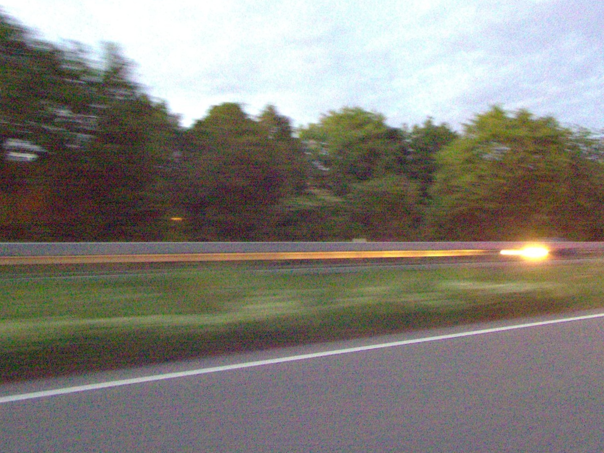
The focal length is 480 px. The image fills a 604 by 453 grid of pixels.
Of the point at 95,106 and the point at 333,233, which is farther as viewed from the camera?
the point at 333,233

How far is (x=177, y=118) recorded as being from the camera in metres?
37.2

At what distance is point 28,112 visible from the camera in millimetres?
15778

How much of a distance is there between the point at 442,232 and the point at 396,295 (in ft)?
82.4

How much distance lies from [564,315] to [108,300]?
7.38 meters

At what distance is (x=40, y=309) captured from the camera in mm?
5659

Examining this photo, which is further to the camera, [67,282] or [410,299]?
[410,299]

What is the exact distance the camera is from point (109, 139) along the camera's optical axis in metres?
18.5

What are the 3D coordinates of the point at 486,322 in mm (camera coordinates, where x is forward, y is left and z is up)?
(7479, -2880, -1437)

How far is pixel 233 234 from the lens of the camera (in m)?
22.6

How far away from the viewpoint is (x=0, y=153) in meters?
16.6

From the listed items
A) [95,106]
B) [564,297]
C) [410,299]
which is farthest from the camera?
[95,106]

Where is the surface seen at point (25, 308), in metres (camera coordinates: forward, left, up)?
(5.72, 3.29, -0.93)

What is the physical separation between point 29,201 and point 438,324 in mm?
16501

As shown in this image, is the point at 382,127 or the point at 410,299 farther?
the point at 382,127

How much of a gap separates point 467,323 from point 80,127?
15906mm

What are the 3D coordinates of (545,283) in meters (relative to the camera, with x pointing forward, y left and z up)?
(9.10, -4.61, -1.04)

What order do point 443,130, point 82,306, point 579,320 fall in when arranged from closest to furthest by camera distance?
point 82,306 < point 579,320 < point 443,130

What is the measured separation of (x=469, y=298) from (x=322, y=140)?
39.5 metres

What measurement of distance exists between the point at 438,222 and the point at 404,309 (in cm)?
2547

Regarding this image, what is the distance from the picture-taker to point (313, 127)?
170ft

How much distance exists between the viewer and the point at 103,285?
6.64m

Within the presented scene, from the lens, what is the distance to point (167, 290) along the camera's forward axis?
23.8 feet
